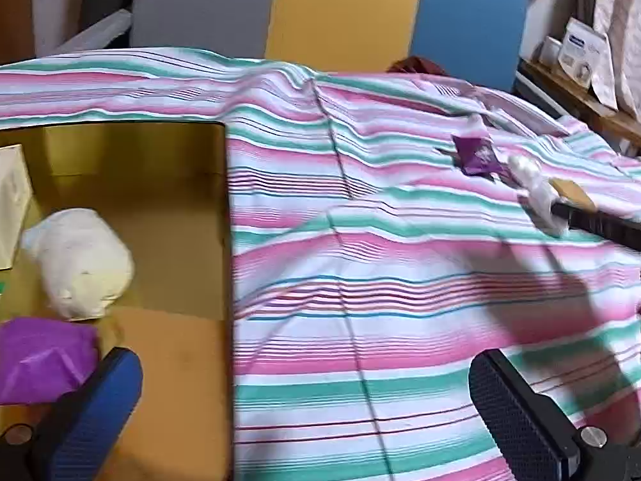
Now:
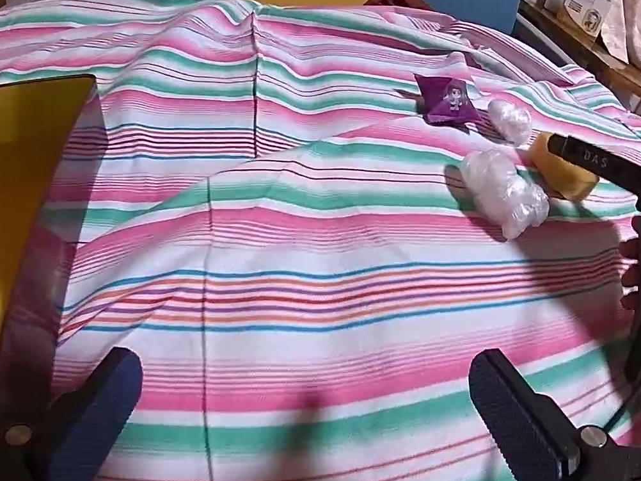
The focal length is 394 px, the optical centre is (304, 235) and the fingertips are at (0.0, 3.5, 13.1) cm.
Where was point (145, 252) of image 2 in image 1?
[292, 262]
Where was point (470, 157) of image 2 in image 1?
[499, 200]
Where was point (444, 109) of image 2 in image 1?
[477, 163]
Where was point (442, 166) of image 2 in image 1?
[481, 206]
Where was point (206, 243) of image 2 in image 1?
[338, 256]
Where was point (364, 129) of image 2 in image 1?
[421, 178]
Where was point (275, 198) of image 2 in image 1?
[376, 227]
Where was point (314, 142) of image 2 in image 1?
[388, 188]
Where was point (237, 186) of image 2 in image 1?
[349, 217]
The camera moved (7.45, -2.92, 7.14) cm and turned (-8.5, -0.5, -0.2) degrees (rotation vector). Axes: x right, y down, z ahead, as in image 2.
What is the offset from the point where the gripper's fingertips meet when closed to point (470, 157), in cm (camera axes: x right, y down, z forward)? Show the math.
Match in image 1: (499, 200)
Lens distortion: too large to triangulate
Estimated depth ≈ 27.0 cm
Right of the camera ≈ 12.4 cm
Down from the camera ≈ -5.8 cm
Offset = (right, down, depth) − fingertips = (12.4, -5.8, 27.0) − (0.0, 3.5, 13.1) = (12.4, -9.3, 13.9) cm
Between the fingers? no
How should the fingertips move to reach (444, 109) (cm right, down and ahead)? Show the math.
Match in image 1: (477, 163)
Lens distortion: too large to triangulate
Estimated depth ≈ 31.3 cm
Right of the camera ≈ 12.2 cm
Down from the camera ≈ -10.9 cm
Offset = (right, down, depth) − fingertips = (12.2, -10.9, 31.3) − (0.0, 3.5, 13.1) = (12.2, -14.4, 18.2) cm
Between the fingers? no
